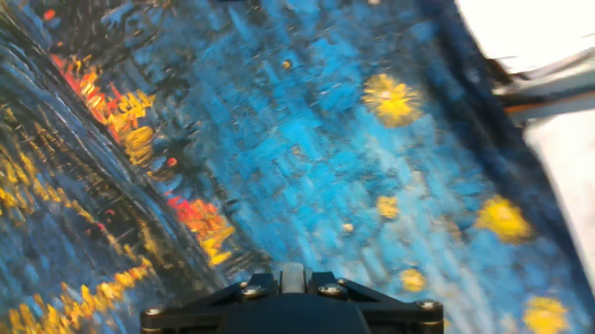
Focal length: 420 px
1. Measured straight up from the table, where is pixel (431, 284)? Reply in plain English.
It's 0.0 cm up.
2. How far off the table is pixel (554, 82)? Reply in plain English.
It's 12.0 cm up.
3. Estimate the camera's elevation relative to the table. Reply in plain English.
The camera is at 43.4 cm.
